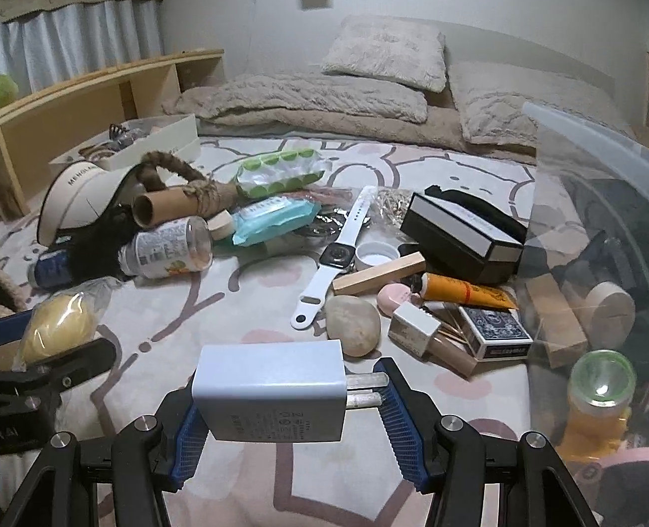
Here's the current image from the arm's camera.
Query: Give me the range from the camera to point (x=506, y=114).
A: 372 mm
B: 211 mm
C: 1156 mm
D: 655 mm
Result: D
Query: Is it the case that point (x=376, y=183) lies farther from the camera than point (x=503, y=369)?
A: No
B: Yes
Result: B
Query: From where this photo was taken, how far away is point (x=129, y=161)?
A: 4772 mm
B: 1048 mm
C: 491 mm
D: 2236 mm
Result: C
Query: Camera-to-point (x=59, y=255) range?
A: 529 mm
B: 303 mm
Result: B
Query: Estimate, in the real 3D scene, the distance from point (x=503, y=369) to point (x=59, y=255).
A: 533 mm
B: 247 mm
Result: A
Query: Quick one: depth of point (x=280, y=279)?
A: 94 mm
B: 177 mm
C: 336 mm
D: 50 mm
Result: C
